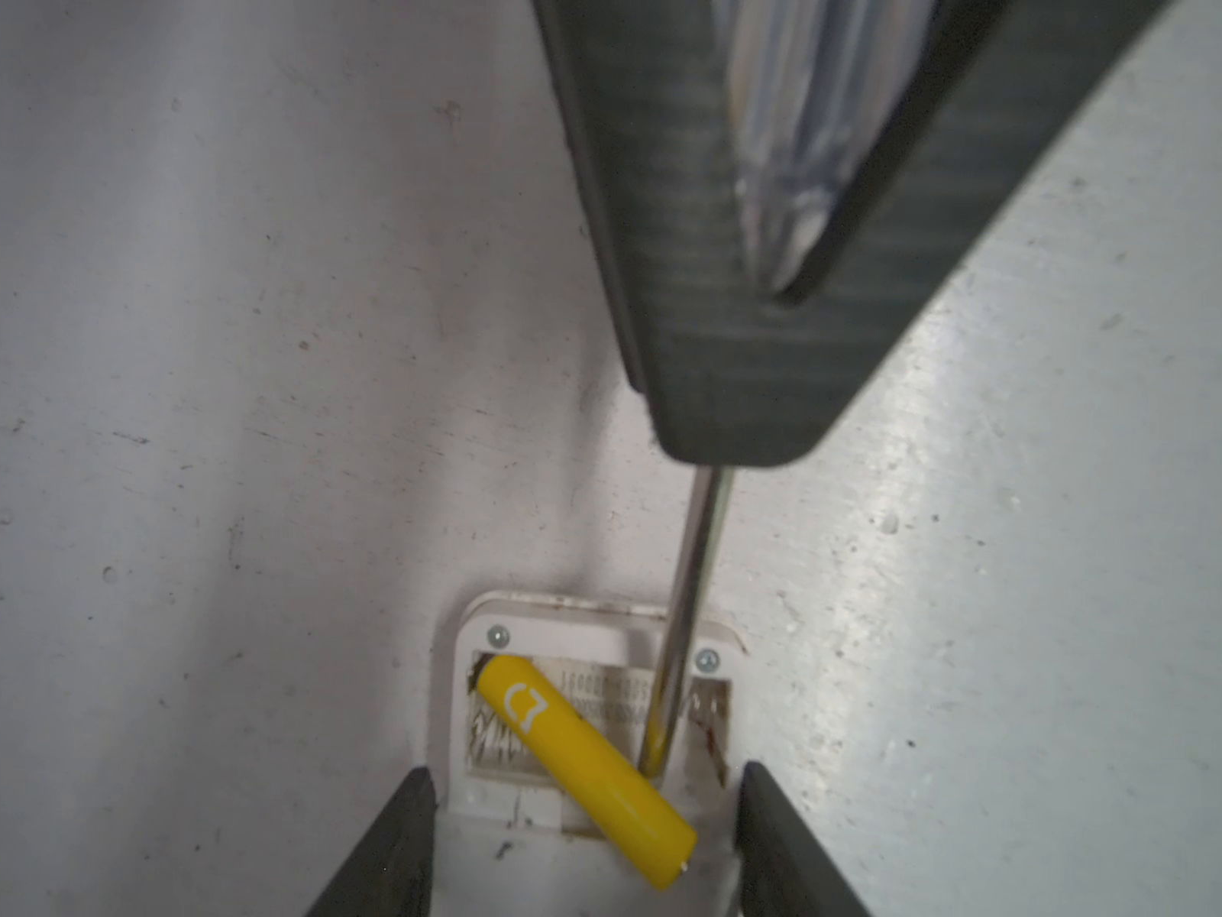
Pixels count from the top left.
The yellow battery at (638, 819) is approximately 0.4 in in width.
